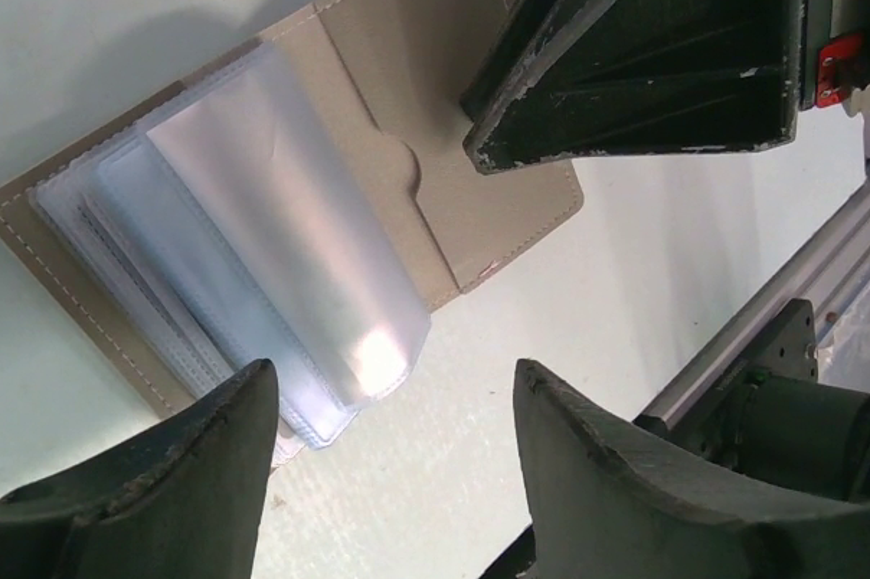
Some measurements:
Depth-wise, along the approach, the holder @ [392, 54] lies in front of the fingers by 8.7 centimetres.
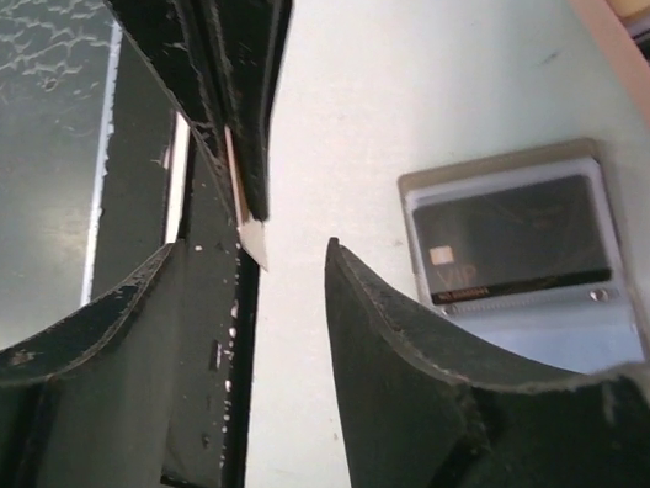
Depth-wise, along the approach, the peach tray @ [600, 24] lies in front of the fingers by 14.9 centimetres.
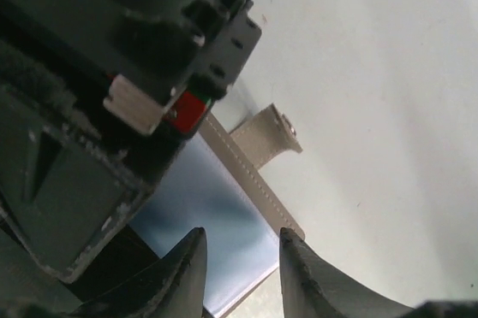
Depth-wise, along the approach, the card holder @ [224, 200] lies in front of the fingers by 1.7 centimetres.
